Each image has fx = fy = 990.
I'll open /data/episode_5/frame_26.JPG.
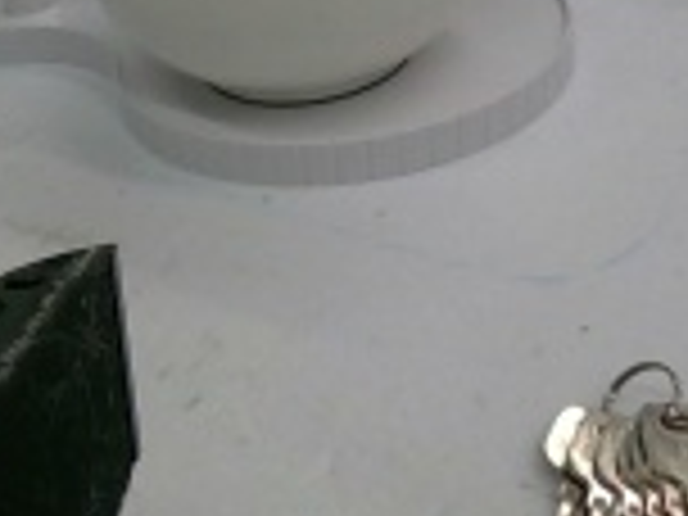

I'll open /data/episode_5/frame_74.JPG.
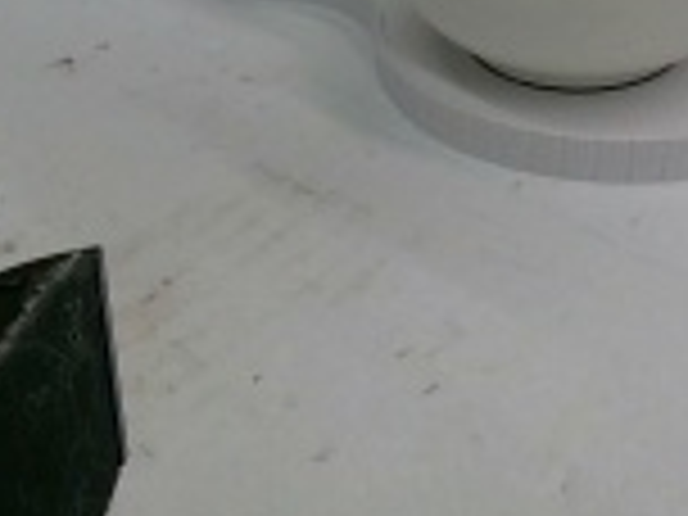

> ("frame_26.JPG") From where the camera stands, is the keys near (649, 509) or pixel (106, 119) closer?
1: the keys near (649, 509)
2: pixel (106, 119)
1
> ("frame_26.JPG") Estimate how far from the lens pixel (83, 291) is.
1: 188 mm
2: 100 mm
2
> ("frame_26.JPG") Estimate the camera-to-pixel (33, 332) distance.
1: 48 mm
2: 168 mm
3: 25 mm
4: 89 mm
4
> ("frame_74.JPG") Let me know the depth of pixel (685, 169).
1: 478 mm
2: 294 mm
2
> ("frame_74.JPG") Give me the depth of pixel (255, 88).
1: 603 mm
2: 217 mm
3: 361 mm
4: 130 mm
3
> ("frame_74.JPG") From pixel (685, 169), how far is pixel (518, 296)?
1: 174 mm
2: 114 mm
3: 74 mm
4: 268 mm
3
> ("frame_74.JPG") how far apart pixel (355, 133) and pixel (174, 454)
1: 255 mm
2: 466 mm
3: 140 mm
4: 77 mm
3
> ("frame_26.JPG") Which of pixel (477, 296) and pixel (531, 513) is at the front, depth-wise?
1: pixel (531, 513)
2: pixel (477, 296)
1
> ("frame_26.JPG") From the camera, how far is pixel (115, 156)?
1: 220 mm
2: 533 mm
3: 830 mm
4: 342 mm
4
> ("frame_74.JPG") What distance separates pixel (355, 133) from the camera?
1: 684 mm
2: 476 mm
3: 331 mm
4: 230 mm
3
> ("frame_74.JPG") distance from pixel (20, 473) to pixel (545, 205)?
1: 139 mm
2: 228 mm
2
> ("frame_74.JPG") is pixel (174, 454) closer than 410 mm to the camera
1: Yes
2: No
1
